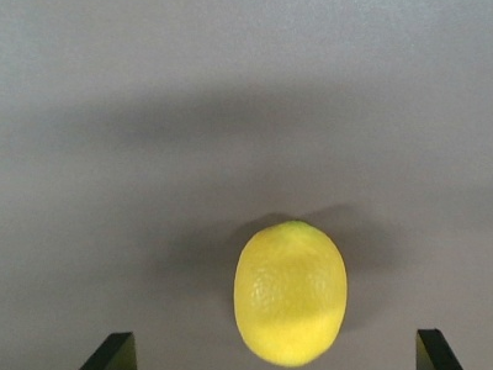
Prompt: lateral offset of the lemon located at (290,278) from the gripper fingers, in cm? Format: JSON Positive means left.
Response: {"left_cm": -0.2}

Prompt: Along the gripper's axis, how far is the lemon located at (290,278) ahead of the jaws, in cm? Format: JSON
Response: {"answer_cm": 8.1}

